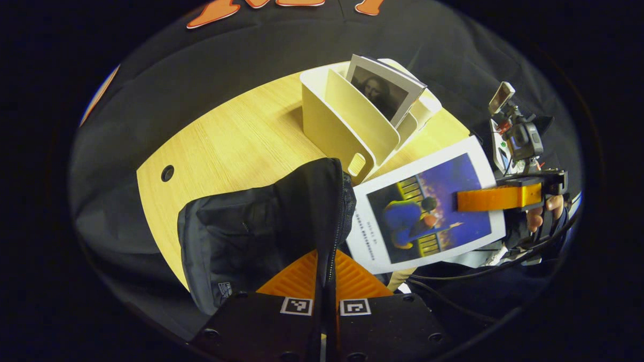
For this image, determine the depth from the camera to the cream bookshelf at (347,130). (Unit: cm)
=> 25.2 centimetres.
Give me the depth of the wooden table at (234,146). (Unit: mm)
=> 377 millimetres.
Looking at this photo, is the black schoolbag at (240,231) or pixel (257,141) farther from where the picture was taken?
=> Pixel (257,141).
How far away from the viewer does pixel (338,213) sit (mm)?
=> 133 millimetres.
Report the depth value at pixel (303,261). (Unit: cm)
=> 11.1 centimetres.
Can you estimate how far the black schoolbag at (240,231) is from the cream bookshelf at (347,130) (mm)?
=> 263 millimetres.
